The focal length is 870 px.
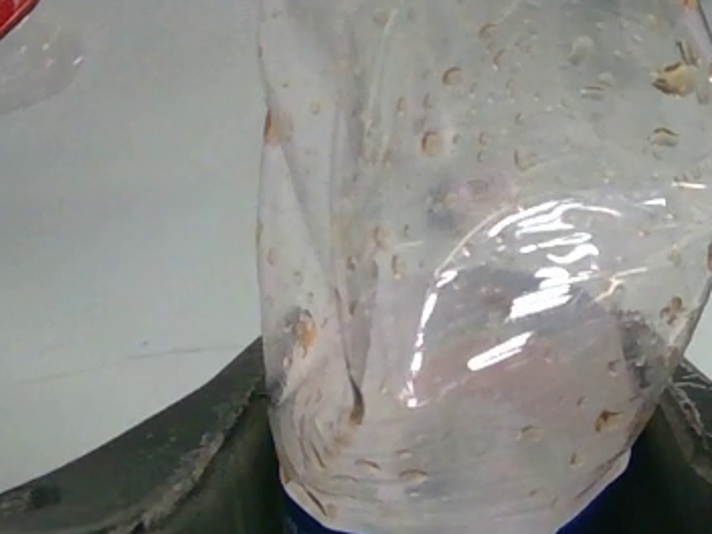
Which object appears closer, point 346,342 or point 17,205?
point 346,342

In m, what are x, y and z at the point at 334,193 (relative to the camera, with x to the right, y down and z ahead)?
(-0.002, -0.007, 0.087)

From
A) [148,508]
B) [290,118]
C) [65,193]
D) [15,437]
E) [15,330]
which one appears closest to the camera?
[148,508]

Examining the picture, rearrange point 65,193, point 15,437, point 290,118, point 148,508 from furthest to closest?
point 65,193
point 15,437
point 290,118
point 148,508

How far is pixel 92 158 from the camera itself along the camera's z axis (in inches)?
17.62

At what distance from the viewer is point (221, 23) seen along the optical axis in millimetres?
466

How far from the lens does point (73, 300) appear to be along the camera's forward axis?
411 mm

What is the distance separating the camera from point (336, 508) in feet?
0.30

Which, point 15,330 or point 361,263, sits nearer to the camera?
point 361,263

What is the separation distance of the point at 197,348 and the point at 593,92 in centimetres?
31.0

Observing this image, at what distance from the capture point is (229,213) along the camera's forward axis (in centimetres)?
40.6

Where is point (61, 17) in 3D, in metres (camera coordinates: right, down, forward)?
(-0.152, -0.132, 0.475)

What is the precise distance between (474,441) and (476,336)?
1.1cm

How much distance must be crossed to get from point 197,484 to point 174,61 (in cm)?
40.9

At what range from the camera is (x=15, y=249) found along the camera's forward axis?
0.44 m

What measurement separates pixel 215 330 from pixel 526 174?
30.6 cm

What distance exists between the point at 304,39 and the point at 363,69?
0.033ft

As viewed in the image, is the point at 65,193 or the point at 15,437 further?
the point at 65,193

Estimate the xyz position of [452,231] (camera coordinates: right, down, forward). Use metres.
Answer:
(0.010, -0.003, 0.084)

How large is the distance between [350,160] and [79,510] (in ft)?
0.13

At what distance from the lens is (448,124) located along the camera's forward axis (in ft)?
0.28

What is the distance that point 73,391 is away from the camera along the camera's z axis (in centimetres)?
38.8

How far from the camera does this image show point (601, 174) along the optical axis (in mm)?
86
